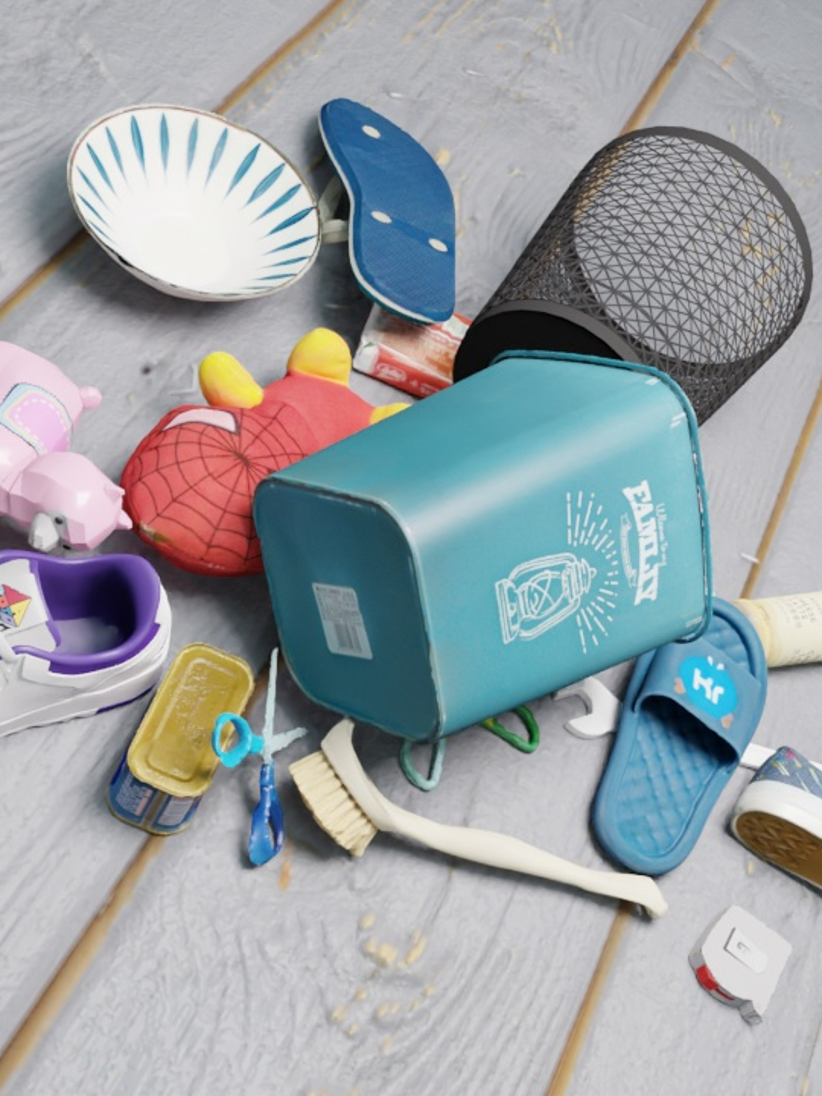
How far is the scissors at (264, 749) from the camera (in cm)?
83.1
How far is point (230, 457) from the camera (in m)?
0.874
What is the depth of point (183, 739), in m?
0.795
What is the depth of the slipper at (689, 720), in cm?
98.3
